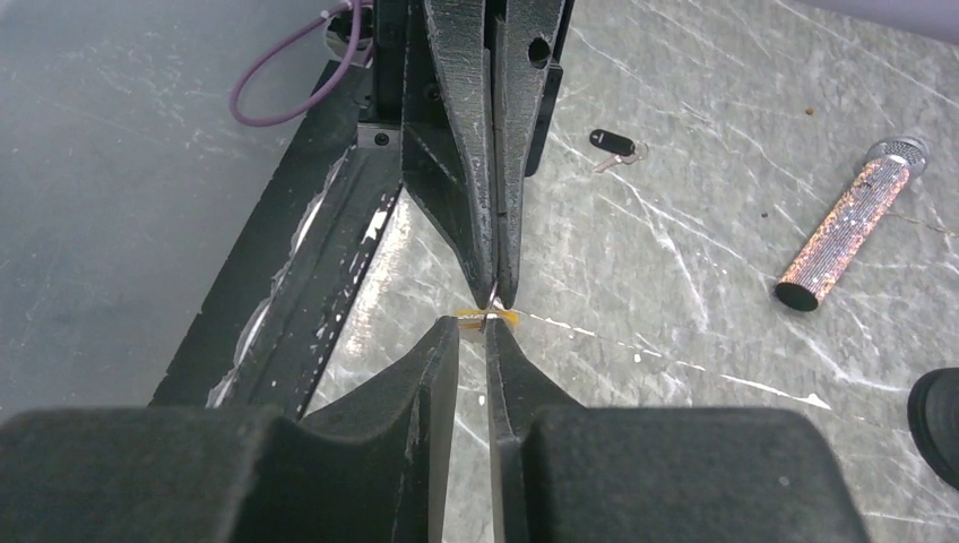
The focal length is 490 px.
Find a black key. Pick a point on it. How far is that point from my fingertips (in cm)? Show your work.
Where the fingertips would meet: at (469, 330), depth ≈ 14.9 cm
Black key: at (611, 141), depth ≈ 51.8 cm
Forward = object depth - fingertip depth = 51.8 - 14.9 = 36.9 cm
Right of the fingertips ≈ 13.6 cm
Down from the fingertips ≈ -15.3 cm
Straight-line distance = sqrt(forward^2 + right^2 + down^2) = sqrt(36.9^2 + 13.6^2 + (-15.3)^2) = 42.2 cm
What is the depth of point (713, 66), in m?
0.570
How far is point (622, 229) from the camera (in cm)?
48.3
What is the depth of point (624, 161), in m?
0.512
